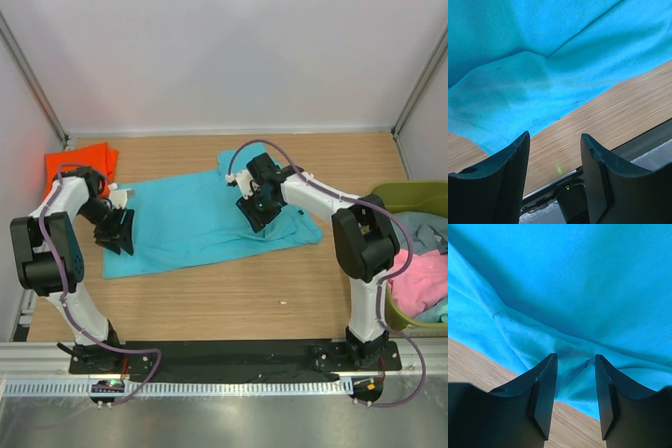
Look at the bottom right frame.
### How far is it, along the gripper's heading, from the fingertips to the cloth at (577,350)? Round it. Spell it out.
One centimetre.

